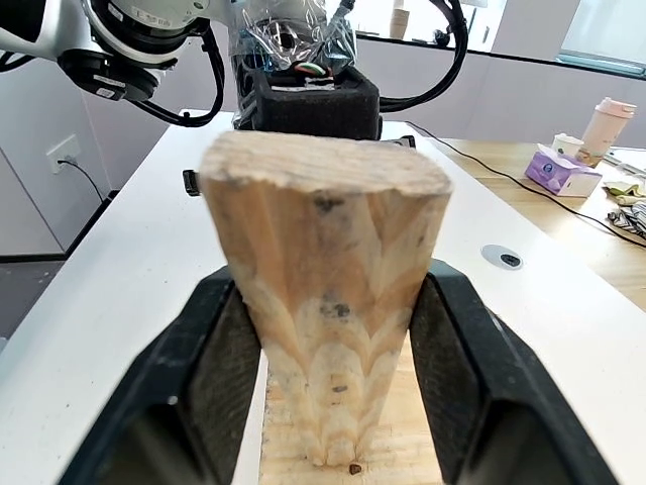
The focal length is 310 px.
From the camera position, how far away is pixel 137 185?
20.36 inches

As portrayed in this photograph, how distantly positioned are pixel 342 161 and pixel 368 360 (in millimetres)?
53

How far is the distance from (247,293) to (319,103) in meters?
0.096

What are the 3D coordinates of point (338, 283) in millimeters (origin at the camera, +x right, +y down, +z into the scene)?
(2, 7, 65)

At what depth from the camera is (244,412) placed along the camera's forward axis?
0.238 ft

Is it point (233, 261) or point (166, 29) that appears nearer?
point (233, 261)

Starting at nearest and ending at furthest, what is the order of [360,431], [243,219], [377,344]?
[243,219]
[377,344]
[360,431]

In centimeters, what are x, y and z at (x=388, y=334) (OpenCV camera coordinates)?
(1.5, 2.2, 7.9)

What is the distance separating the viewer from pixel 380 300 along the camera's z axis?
2.75 inches

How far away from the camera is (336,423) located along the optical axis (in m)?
0.107

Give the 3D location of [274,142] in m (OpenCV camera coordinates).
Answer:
(-0.012, -0.023, 0.065)

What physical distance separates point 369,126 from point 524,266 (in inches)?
14.42

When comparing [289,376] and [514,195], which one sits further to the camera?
[514,195]

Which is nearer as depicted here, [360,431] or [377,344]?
[377,344]

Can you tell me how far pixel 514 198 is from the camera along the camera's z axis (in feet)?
1.999

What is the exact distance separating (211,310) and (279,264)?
0.017 meters

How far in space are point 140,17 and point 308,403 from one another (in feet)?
0.914

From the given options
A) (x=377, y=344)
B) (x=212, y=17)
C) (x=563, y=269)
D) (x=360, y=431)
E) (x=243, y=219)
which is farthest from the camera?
(x=563, y=269)

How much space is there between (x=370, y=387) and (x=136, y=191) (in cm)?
54.1

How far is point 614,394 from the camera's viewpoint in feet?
0.869

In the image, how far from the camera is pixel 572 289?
374 millimetres

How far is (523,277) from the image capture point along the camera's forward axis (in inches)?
15.28

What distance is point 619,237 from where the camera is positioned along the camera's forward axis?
1.682ft
